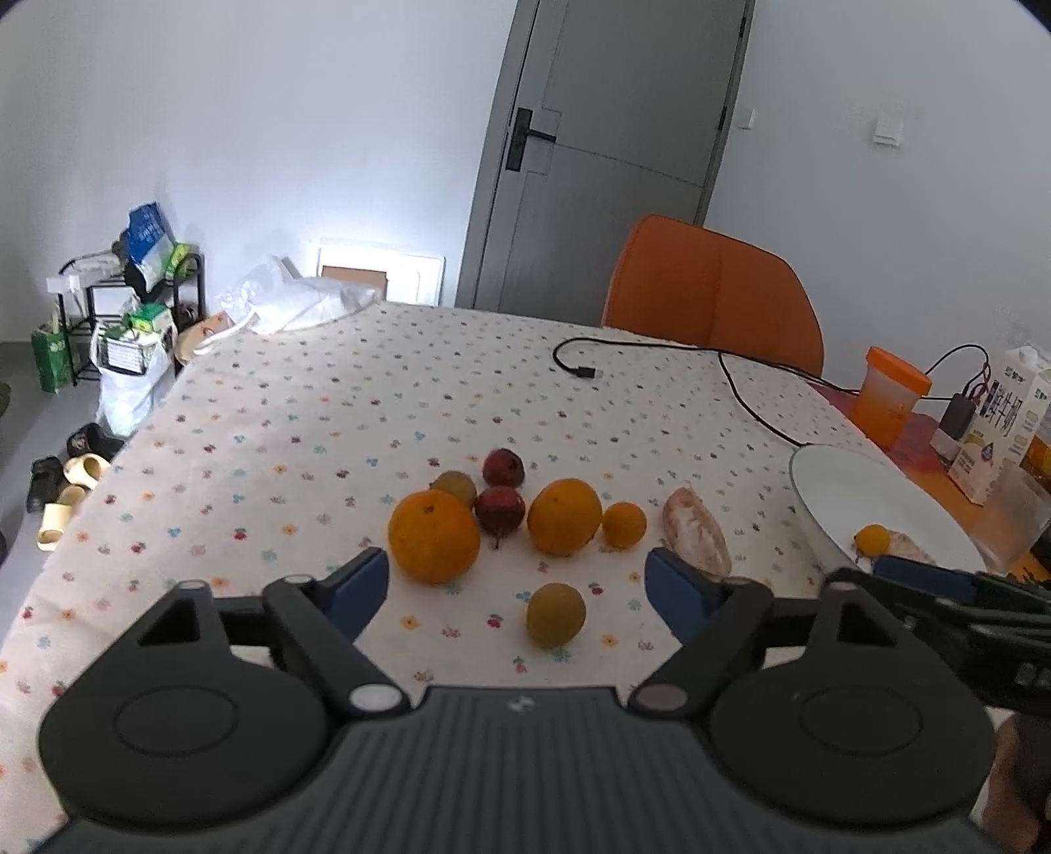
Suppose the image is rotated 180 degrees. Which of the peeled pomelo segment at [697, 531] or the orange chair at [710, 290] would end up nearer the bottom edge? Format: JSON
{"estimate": "the orange chair"}
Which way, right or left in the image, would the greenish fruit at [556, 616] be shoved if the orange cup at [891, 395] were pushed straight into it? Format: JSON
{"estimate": "left"}
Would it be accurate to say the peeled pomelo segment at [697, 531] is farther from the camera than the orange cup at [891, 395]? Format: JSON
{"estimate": "no"}
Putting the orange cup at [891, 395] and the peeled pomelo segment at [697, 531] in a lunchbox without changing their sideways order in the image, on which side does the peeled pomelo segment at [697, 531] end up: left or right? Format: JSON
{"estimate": "left"}
